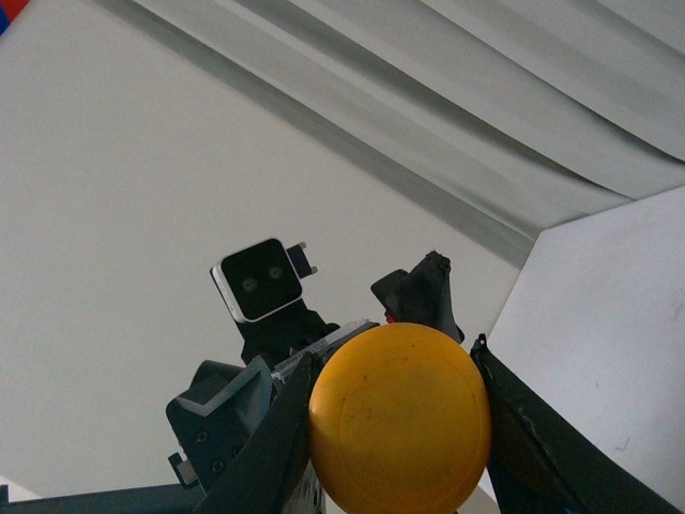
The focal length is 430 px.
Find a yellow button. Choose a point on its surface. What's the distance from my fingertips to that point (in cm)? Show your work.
Where the fingertips would meet: at (376, 358), depth: about 10.0 cm
Yellow button: at (397, 418), depth: about 7.7 cm
Ahead = object depth - fingertip depth = 7.7 - 10.0 = -2.3 cm
Right of the fingertips: about 0.2 cm
Down from the fingertips: about 0.6 cm
Total distance = sqrt(ahead^2 + right^2 + down^2) = sqrt((-2.3)^2 + 0.2^2 + 0.6^2) = 2.4 cm
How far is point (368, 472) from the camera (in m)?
0.075
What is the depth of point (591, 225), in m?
0.730
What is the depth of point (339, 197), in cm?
86.9
